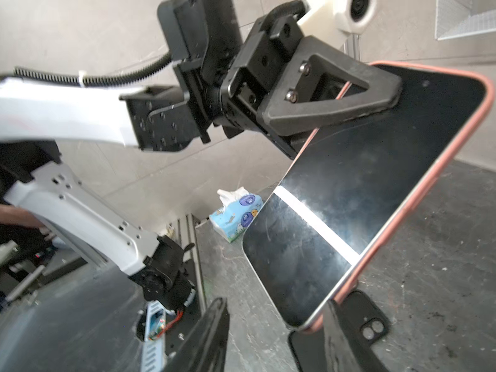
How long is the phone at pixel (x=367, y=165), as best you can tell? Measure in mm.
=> The longest visible dimension of the phone at pixel (x=367, y=165) is 147 millimetres.
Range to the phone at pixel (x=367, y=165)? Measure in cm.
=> Looking through the camera, the phone at pixel (x=367, y=165) is about 11.4 centimetres away.
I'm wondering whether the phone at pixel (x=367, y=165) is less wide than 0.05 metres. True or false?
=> False
